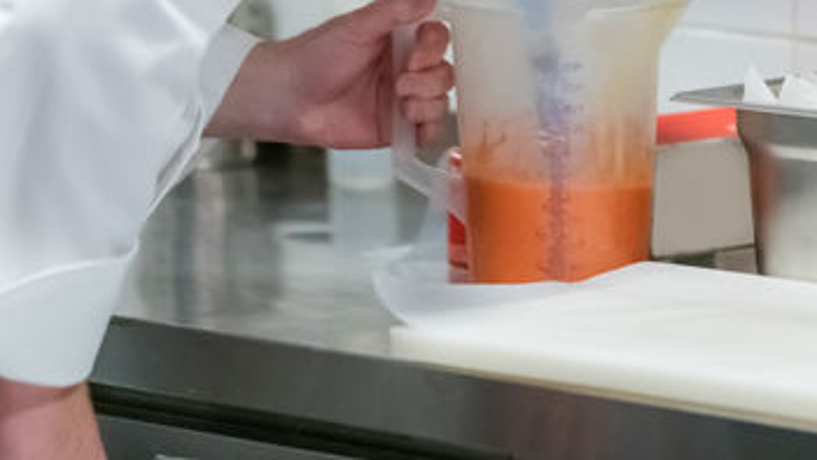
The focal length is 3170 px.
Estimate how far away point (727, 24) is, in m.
2.623
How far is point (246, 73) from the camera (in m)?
2.375
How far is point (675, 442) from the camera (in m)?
2.036
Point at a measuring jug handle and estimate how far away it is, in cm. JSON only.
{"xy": [407, 138], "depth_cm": 228.7}
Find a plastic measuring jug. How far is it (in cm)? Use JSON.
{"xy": [552, 127], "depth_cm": 217.3}
